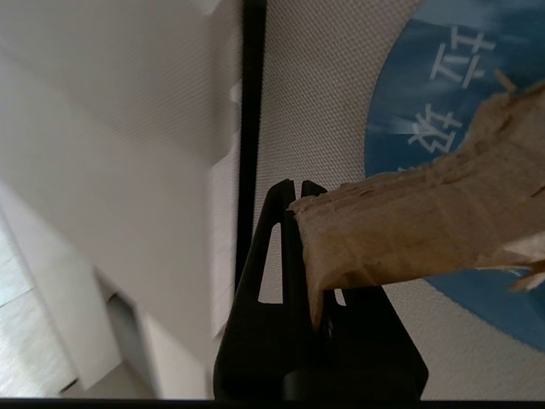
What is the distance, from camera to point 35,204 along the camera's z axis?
353 millimetres

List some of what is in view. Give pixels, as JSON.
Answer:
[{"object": "crumpled tan-and-teal paper scrap", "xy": [447, 227]}]

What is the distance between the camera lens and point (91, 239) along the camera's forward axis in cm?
30.2

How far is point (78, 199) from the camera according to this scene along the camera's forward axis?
0.28 metres

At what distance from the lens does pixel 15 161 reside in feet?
1.08

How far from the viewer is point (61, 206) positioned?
30.7cm

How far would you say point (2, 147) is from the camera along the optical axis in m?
0.34

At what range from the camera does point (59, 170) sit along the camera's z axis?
0.27 m

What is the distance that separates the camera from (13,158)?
13.01 inches

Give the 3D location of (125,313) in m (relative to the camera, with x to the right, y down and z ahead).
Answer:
(-0.352, 0.262, 0.865)
